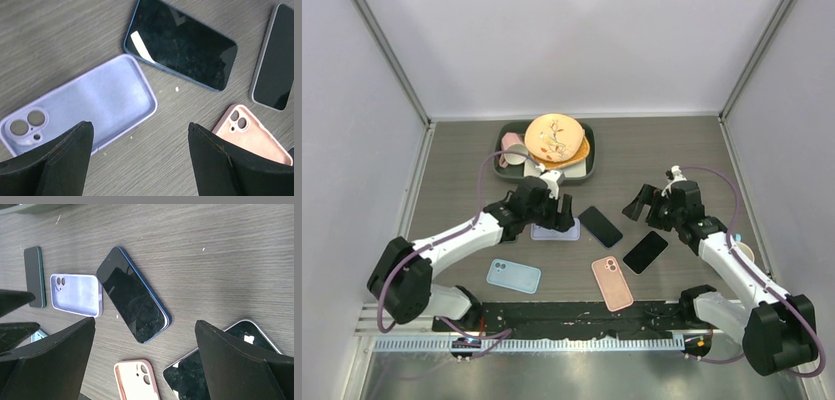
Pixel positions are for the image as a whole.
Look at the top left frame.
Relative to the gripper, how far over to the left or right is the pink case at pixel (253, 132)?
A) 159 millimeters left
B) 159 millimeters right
B
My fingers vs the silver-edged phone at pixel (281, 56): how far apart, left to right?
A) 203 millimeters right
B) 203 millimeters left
A
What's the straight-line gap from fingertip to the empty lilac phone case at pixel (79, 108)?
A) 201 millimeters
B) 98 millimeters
B
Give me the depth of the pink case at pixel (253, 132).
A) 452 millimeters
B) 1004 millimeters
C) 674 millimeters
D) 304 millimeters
D
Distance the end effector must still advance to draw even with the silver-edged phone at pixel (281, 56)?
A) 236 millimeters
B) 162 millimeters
B
